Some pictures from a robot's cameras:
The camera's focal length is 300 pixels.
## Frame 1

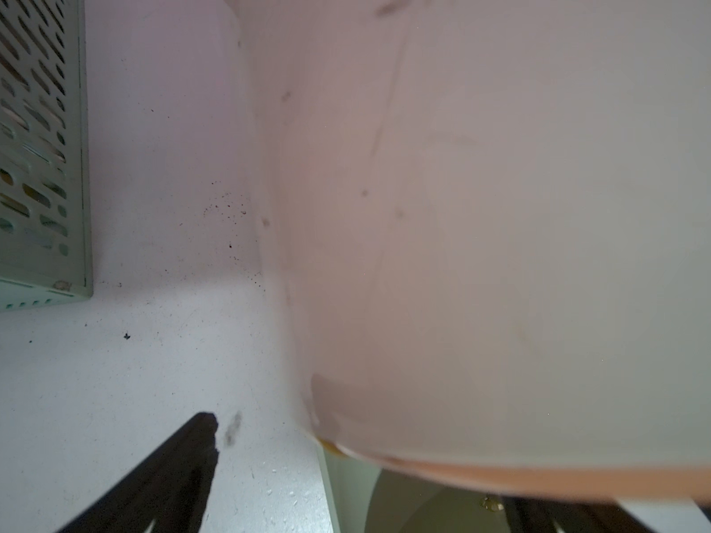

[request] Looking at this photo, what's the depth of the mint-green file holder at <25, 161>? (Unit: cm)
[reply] about 16.2 cm
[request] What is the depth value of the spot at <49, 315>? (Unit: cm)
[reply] about 19.7 cm
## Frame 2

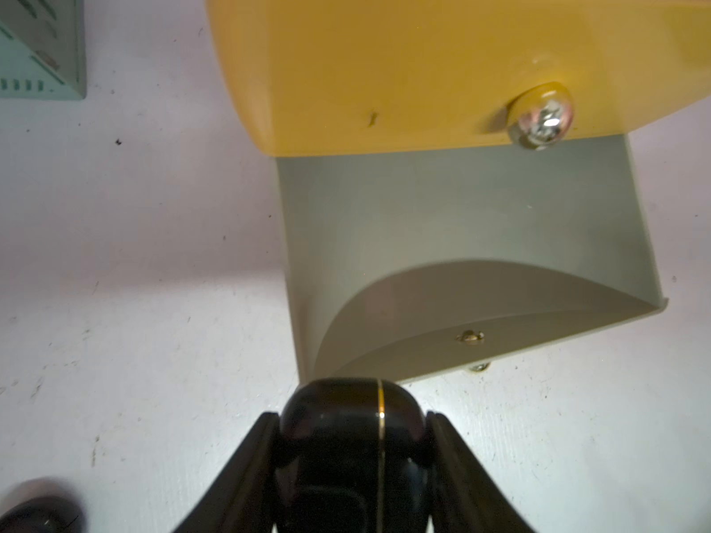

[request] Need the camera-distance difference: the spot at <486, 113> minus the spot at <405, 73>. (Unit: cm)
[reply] about 2.7 cm
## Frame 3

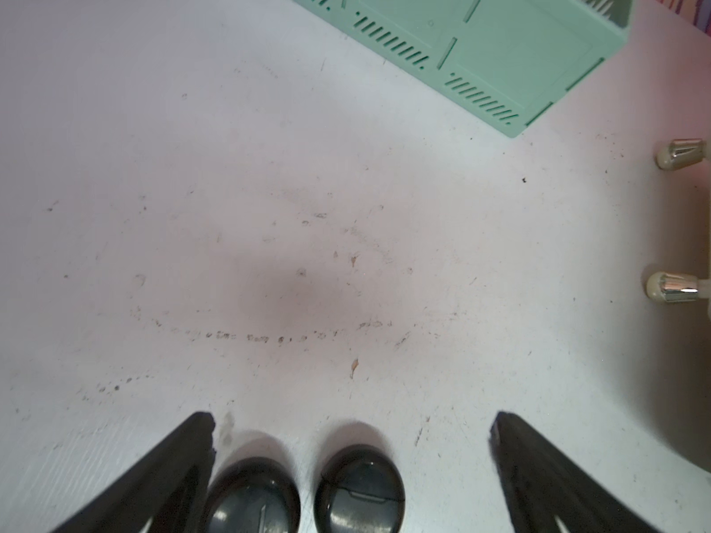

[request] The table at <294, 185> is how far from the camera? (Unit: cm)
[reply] about 19.7 cm
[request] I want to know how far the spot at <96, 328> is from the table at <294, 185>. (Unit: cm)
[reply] about 13.2 cm
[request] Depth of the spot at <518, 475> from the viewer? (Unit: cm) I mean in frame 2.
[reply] about 25.4 cm
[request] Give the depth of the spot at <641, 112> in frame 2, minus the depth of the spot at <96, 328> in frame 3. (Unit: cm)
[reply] -3.4 cm
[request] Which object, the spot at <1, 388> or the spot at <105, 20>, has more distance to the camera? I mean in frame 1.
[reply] the spot at <105, 20>
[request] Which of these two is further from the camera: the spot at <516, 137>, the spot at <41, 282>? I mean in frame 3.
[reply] the spot at <516, 137>
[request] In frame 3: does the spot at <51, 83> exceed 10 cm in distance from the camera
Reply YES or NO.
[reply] YES
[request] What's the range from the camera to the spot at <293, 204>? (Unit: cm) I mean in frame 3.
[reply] about 19.4 cm
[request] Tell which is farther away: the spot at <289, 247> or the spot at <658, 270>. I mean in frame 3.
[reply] the spot at <658, 270>
